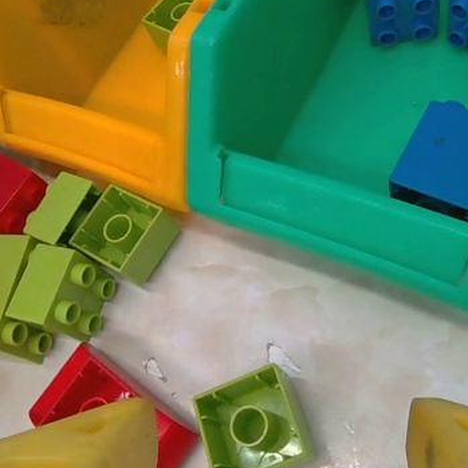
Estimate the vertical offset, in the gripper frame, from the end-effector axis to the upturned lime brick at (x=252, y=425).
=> The gripper's vertical error to the upturned lime brick at (x=252, y=425), expressed in its own frame, is 2.6 inches down.
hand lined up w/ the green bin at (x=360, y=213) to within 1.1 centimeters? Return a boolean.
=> False
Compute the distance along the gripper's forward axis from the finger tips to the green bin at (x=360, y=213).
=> 3.5 inches from the fingertips.
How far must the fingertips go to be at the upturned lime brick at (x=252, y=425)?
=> The fingertips are 3.6 inches from the upturned lime brick at (x=252, y=425).
